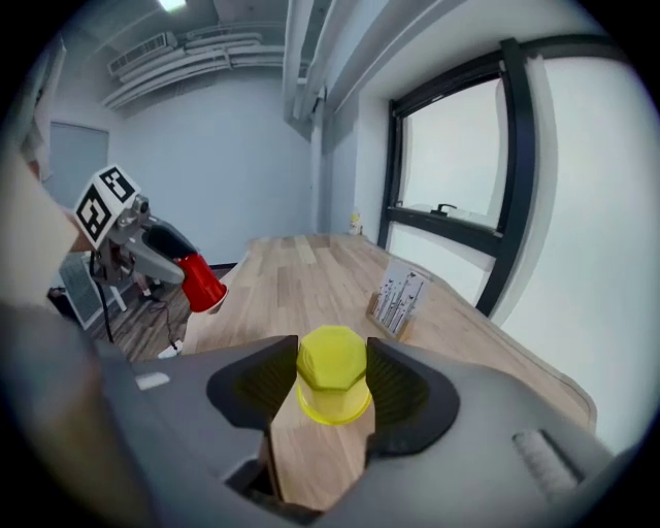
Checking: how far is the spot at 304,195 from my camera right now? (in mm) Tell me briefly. The spot at 304,195 lies at roughly 1892 mm from the camera.
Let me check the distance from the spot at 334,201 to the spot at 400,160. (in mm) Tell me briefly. As the crow flies, the spot at 334,201 to the spot at 400,160 is 787 mm.
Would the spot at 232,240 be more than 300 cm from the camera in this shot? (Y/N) N.
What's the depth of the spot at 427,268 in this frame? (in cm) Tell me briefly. In camera coordinates, the spot at 427,268 has a depth of 89.8 cm.
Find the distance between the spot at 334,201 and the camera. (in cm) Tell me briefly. The spot at 334,201 appears at a camera distance of 159.1 cm.
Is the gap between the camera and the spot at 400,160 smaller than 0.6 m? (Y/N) N.
